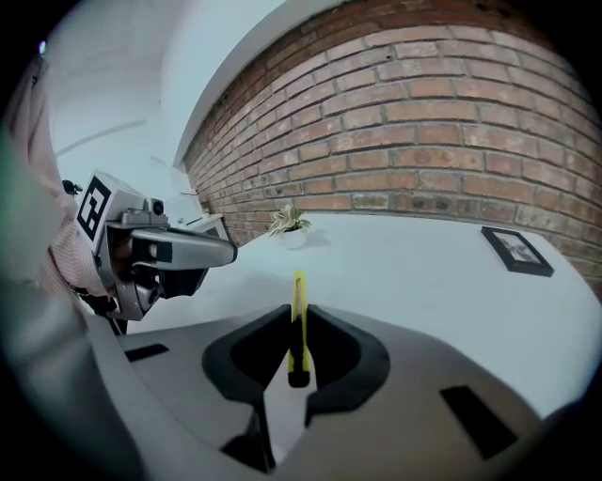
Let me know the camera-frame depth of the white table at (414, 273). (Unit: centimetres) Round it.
16 centimetres
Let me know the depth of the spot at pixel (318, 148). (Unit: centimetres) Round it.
40 centimetres
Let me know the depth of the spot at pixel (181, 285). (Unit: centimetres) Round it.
13 centimetres
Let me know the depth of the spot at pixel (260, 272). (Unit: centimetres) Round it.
25 centimetres
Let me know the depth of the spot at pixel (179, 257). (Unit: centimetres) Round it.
11 centimetres
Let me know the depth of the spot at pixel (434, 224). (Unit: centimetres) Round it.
26 centimetres
